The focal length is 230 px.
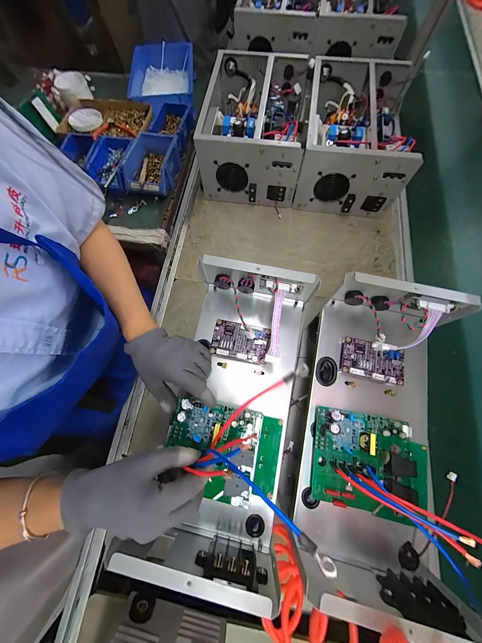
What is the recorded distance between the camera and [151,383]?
33.9 centimetres

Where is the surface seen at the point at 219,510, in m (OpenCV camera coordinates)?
(-0.032, 0.287, 0.347)

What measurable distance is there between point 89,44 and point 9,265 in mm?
2444

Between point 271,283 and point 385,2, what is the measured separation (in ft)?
4.198

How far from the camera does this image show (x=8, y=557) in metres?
0.296

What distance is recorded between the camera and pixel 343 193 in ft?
2.015

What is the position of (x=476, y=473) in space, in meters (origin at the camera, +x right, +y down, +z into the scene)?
(0.486, 0.312, 0.471)

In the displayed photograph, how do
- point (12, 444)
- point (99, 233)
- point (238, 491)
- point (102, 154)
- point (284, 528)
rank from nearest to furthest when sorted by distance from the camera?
1. point (12, 444)
2. point (238, 491)
3. point (99, 233)
4. point (284, 528)
5. point (102, 154)

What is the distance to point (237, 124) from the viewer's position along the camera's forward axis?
59.1 cm

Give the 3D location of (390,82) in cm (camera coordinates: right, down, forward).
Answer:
(42.4, -67.8, 65.0)

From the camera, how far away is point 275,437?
1.124ft

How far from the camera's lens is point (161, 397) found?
33.8 cm

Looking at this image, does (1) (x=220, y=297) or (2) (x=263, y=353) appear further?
(1) (x=220, y=297)

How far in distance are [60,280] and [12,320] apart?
66mm

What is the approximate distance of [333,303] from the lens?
41.0 centimetres

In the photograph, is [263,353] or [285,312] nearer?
[263,353]

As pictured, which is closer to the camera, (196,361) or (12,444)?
(12,444)

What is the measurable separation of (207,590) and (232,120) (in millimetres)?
882

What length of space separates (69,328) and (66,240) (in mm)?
103

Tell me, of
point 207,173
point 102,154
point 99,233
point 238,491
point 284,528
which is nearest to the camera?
point 238,491

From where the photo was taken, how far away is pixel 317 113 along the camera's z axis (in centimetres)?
60.0

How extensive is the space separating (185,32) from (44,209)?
1.213m

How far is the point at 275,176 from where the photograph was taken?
60.1 centimetres
